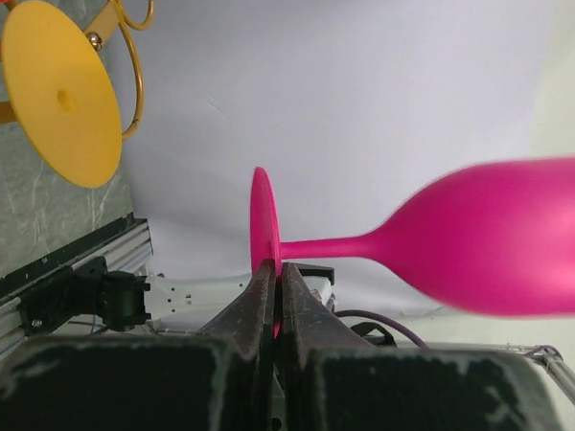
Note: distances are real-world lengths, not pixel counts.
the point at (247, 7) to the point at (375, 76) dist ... 28.8cm
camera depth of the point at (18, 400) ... 3.3cm
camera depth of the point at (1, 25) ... 50.1cm
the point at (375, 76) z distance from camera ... 74.8cm
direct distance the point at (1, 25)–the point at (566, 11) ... 93.3cm
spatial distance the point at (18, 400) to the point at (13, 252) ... 60.7cm
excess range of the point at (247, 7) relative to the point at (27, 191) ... 19.5cm
